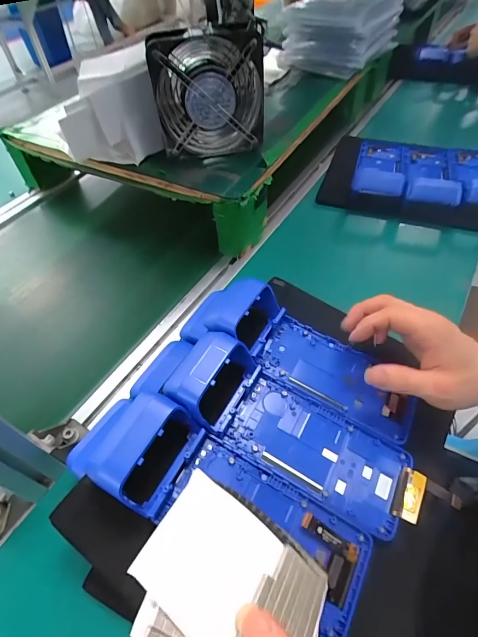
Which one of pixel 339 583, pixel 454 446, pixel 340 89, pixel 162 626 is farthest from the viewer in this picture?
pixel 340 89

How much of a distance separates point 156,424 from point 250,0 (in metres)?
1.04

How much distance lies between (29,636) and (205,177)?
1.797 feet

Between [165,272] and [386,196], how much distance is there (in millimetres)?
417

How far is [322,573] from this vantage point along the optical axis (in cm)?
24.5

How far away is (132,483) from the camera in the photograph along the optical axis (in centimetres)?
29.8

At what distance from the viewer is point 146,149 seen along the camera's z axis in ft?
1.79

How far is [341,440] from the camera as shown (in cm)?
33.7

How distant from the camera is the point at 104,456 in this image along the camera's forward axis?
0.28 m

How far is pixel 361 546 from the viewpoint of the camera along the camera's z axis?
291 mm

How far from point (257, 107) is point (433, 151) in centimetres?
39.7

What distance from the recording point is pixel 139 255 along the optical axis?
675mm

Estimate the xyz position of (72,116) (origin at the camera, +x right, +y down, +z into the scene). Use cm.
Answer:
(-22.0, -26.8, 47.5)

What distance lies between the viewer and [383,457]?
332 millimetres

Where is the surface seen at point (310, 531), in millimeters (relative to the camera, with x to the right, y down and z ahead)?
(57, 170, 287)

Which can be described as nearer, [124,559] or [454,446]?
[124,559]

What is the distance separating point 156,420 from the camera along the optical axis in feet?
0.96

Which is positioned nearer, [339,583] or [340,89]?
[339,583]

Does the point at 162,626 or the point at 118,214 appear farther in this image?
the point at 118,214

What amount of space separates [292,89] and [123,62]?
0.37 metres

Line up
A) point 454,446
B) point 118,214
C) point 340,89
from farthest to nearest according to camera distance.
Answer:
point 340,89
point 118,214
point 454,446

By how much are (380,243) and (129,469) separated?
1.648 feet

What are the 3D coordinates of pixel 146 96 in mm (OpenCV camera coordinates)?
(-122, -295, 477)
